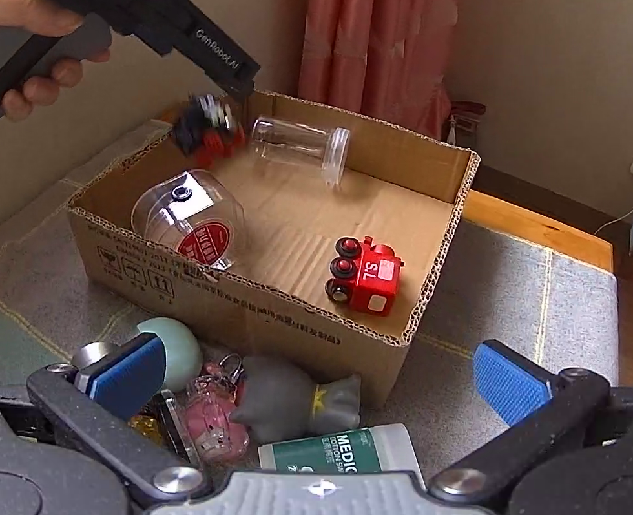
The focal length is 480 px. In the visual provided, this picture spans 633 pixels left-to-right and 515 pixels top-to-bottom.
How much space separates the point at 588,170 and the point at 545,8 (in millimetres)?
519

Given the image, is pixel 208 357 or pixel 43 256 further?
pixel 43 256

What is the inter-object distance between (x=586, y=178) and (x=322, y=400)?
138.8 centimetres

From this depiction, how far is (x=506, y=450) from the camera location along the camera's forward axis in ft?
0.212

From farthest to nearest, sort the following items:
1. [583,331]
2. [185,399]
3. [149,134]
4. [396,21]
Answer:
[396,21] > [149,134] > [583,331] > [185,399]

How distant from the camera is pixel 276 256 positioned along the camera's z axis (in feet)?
1.265

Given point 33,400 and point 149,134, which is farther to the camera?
point 149,134

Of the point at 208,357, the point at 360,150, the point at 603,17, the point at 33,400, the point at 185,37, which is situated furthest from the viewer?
the point at 603,17

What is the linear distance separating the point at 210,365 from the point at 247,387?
0.169 feet

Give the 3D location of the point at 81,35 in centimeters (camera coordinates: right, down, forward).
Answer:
(-12.0, -11.0, 20.4)

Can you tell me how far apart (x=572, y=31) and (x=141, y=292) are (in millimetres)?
1299

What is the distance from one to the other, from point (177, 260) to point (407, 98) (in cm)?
89.1

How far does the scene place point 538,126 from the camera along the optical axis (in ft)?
4.286

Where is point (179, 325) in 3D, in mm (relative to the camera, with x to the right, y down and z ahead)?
(-95, 48, 326)

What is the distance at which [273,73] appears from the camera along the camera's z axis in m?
0.809

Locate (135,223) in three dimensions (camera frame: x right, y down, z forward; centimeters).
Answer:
(-12.3, -2.2, 31.2)

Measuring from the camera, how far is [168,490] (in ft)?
0.185

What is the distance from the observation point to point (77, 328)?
33.4cm

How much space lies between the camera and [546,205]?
4.582 feet

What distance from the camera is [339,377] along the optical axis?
29.6 cm

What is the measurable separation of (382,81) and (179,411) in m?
0.740

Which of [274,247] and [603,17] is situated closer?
[274,247]

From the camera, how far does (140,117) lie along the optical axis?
21.76 inches
